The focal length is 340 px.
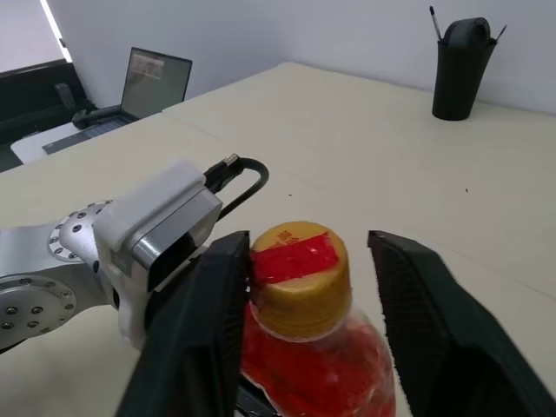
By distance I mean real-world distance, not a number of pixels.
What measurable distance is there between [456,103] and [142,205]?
56.5cm

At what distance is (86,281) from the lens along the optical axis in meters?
0.21

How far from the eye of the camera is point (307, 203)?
428 millimetres

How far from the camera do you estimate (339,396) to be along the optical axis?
3.99 inches

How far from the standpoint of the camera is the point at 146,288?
0.467ft

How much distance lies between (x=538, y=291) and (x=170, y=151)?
0.52 metres

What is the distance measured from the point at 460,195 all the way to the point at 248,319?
395 millimetres

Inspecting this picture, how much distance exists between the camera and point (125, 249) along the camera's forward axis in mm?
128

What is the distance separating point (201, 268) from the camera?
7.5 cm

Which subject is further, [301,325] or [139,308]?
[139,308]

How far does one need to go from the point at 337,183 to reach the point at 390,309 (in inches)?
14.83

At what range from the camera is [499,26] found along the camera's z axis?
53.1 cm

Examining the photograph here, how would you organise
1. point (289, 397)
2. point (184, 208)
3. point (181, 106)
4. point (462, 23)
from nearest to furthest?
point (289, 397) < point (184, 208) < point (462, 23) < point (181, 106)

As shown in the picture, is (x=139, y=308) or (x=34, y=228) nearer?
(x=139, y=308)

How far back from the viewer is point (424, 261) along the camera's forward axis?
2.93 inches

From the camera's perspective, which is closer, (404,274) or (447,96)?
(404,274)

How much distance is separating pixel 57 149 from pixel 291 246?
1.04 meters

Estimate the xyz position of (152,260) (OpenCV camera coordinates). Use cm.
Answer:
(-4.5, 1.9, 12.7)

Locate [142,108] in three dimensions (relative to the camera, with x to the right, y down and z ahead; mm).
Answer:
(-377, -290, 982)

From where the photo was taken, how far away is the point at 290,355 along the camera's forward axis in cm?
10.0

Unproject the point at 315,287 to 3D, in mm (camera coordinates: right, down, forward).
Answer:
(10, 19, 85)

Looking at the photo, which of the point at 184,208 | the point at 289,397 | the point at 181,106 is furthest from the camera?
the point at 181,106

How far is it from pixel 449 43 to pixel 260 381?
567 mm
